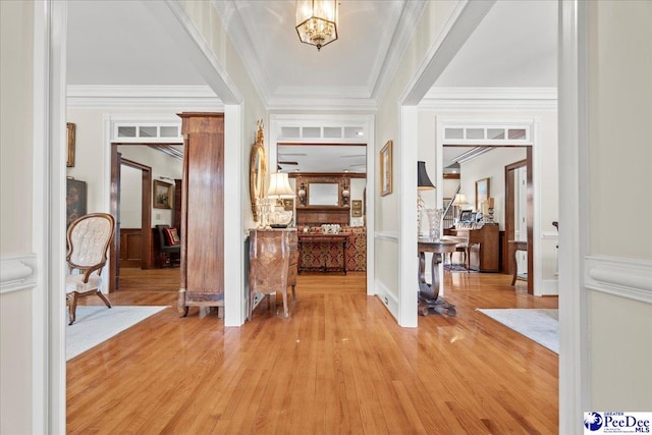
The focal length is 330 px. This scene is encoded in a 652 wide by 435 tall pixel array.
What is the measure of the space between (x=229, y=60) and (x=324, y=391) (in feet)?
8.87

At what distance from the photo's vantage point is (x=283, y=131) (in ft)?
15.8

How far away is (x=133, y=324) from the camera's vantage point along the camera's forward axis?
314 cm

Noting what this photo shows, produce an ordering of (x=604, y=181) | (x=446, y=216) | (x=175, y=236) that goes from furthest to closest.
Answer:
(x=446, y=216) > (x=175, y=236) > (x=604, y=181)

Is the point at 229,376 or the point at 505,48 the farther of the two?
the point at 505,48

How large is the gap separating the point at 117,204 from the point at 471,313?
4.90m

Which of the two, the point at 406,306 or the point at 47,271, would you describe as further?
the point at 406,306

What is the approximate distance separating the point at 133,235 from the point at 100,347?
17.6ft

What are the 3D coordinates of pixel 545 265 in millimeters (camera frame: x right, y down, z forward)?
(3012, 657, 4539)

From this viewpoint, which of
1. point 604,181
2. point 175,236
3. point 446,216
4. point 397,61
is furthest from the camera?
point 446,216

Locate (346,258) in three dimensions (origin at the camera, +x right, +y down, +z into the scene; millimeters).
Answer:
(415, 809, 6566)

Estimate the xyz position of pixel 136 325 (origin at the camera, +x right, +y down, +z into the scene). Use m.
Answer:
(-1.79, 1.02, 3.12)

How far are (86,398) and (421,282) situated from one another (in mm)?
3157

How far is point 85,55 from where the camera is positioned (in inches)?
146

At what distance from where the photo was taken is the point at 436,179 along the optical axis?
14.7 feet

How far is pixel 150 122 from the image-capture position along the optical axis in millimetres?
4773

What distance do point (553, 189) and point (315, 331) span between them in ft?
12.6

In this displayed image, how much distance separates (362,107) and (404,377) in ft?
11.9

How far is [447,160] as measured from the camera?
8703 mm

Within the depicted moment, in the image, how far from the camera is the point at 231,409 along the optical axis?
1.68 meters

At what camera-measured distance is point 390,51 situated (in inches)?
131

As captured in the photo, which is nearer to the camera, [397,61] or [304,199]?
[397,61]

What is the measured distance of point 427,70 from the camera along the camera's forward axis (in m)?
2.50
